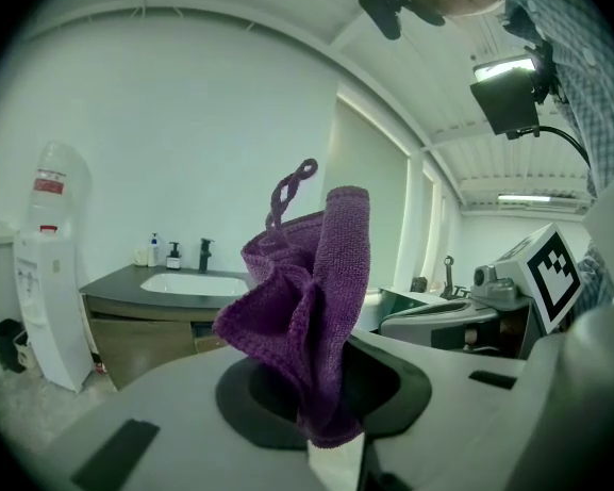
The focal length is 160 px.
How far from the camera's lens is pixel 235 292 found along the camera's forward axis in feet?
2.248

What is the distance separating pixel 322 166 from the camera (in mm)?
1205

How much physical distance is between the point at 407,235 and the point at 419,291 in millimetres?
1123

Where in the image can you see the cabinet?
(147, 326)

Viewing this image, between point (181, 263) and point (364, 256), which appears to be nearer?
point (364, 256)

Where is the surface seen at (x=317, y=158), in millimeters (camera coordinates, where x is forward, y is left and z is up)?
(1171, -79, 685)

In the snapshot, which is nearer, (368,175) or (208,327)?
(208,327)

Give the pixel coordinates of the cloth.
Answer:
(308, 306)

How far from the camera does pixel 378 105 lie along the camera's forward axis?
4.823ft

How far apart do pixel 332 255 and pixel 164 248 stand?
1033 mm

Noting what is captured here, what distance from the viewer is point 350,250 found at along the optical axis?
7.1cm

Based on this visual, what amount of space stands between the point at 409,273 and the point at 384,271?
51.7 centimetres

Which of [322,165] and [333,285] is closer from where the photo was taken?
[333,285]

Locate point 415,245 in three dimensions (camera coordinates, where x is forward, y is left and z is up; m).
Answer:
(2.147, -1.641, 0.008)

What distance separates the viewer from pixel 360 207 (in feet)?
0.234

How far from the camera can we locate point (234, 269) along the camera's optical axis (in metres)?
0.958

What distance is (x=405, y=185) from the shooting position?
2101 mm

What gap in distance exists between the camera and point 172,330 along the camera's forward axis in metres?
0.416

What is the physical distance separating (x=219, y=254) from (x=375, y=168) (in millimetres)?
1782
